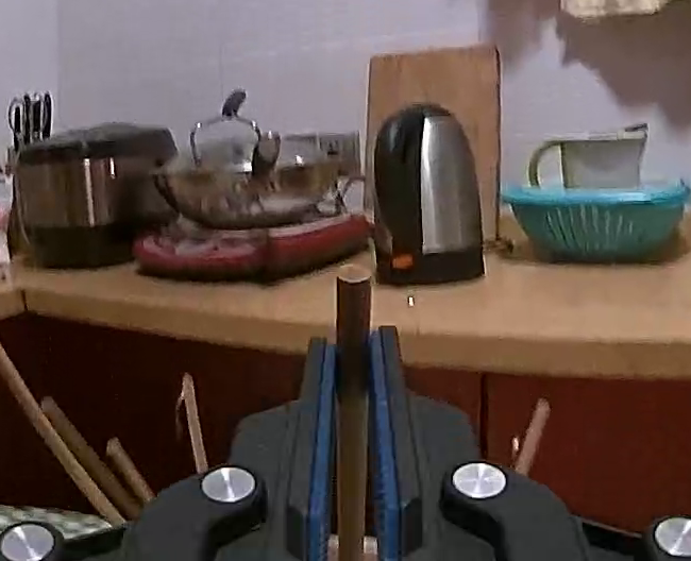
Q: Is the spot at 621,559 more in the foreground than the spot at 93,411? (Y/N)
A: Y.
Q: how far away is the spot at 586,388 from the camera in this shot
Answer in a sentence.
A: The camera's distance to the spot at 586,388 comes out to 61.2cm.
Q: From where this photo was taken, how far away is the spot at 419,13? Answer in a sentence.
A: From where the picture was taken, the spot at 419,13 is about 117.3cm away.
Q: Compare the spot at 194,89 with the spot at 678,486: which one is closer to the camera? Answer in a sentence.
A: Of the spot at 194,89 and the spot at 678,486, the shallower in depth is the spot at 678,486.
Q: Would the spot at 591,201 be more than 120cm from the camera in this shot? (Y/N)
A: N.
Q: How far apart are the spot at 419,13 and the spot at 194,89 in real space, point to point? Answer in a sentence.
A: The distance from the spot at 419,13 to the spot at 194,89 is 56.4cm.
